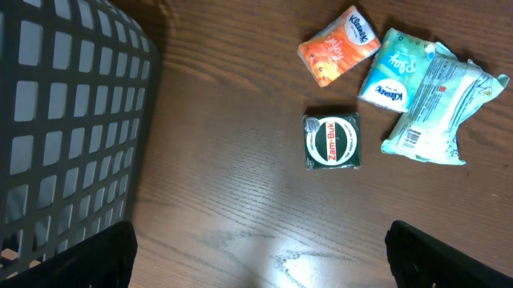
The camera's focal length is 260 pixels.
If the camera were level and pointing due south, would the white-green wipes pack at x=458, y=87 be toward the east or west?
west
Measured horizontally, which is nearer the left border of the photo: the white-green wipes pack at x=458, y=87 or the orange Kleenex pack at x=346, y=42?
the orange Kleenex pack
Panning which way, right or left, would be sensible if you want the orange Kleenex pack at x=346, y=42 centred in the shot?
right
